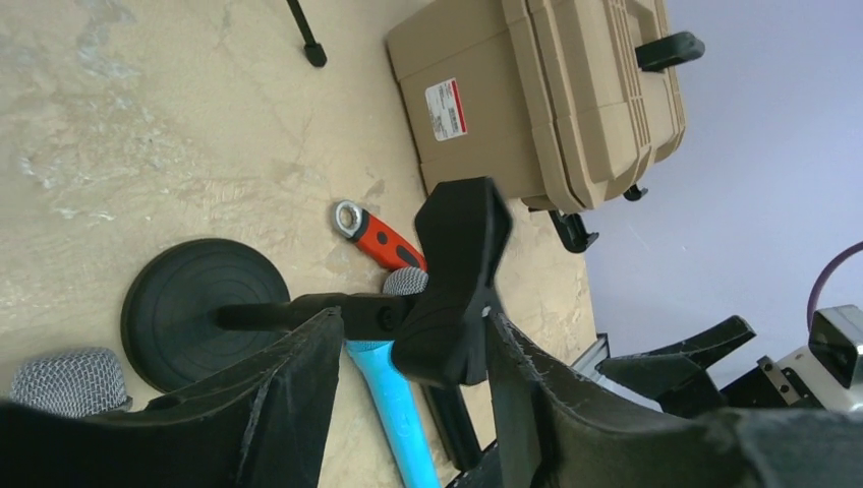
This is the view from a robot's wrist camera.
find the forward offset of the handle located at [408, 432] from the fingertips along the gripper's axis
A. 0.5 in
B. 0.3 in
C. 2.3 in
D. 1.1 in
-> C. 2.3 in
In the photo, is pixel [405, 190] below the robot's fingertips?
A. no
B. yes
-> A. no
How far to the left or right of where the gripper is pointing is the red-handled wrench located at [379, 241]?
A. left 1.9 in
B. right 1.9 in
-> A. left 1.9 in
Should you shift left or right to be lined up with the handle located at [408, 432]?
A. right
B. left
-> B. left
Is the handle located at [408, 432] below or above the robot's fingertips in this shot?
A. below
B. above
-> A. below
